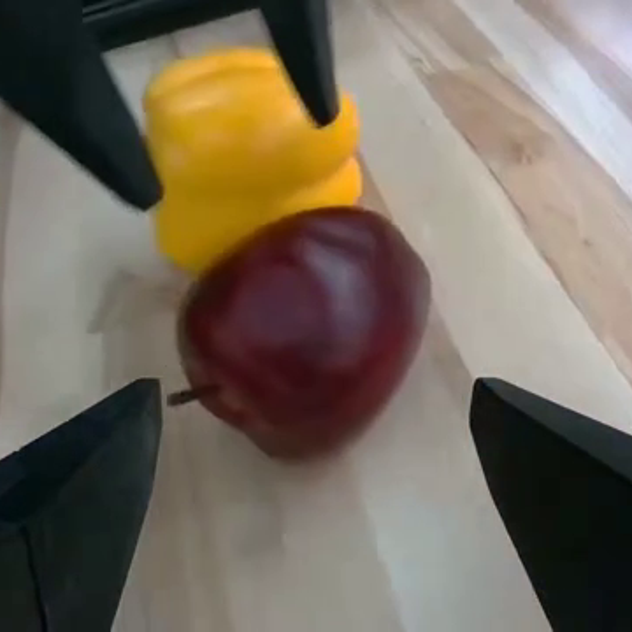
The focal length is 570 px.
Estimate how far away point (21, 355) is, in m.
0.223
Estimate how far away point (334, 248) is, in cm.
14.9
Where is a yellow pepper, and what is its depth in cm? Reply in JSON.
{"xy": [253, 167], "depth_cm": 18.0}
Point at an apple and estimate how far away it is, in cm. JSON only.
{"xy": [304, 309], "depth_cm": 14.0}
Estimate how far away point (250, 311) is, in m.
0.140
